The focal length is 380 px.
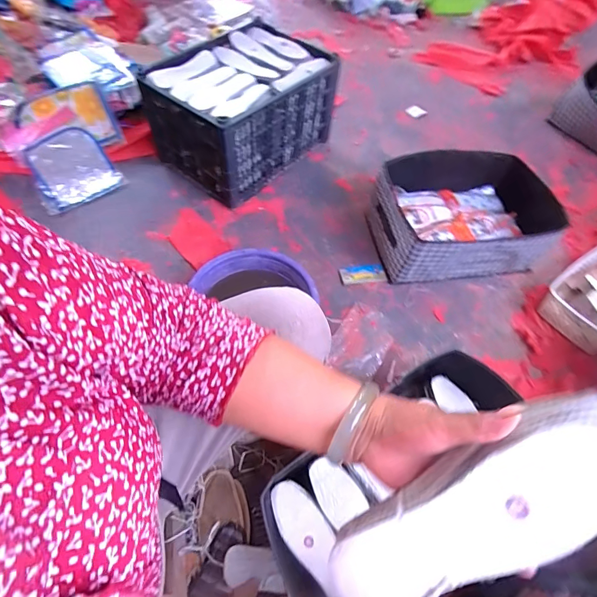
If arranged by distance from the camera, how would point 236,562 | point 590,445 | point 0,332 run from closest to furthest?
point 0,332 < point 590,445 < point 236,562

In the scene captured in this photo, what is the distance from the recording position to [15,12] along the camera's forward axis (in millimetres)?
1485

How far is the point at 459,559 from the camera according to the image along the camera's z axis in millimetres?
259

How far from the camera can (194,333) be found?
324 millimetres

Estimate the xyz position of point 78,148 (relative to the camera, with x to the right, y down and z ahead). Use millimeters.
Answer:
(-727, -495, 1261)

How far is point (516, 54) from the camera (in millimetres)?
1747

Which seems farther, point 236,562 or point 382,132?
point 382,132

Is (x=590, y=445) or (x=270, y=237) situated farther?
(x=270, y=237)

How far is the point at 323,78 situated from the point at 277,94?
0.646 feet

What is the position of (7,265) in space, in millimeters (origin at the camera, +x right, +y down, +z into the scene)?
(-148, -17, 195)

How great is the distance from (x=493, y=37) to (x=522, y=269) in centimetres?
155.2

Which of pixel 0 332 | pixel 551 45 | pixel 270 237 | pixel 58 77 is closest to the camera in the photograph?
pixel 0 332

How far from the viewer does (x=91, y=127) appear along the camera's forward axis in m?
1.241

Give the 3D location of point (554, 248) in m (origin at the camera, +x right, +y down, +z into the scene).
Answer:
(0.712, -0.139, 1.062)

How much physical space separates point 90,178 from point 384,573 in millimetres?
1346

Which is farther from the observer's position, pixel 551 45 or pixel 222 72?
pixel 551 45

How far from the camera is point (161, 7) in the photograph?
2.033 m

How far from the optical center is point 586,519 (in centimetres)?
24.0

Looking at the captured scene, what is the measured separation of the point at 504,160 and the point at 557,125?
628 millimetres

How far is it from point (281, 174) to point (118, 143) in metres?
0.556

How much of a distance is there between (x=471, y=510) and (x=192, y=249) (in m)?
0.986

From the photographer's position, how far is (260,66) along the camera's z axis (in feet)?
3.677

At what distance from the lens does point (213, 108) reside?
0.981m
